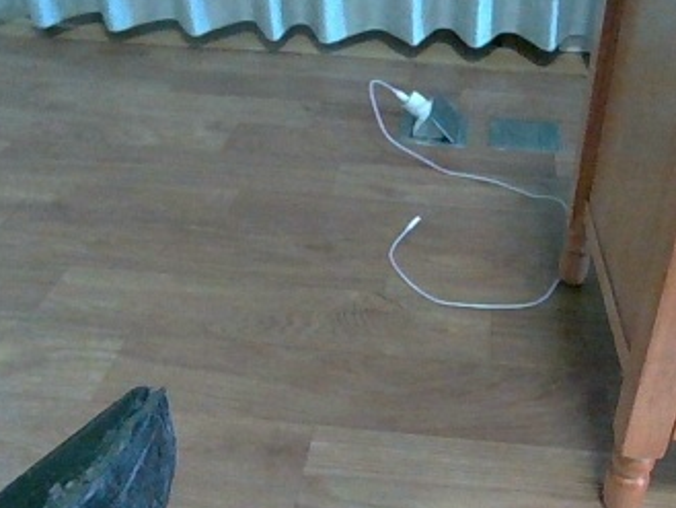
The point at [451, 95] is at a depth of 150 cm.
The straight-line distance between the point at [508, 235] and the point at [111, 140] is 66 cm.
The real-world distance between the point at [531, 149] and the nightstand located at [672, 122] is approximately 77 cm.
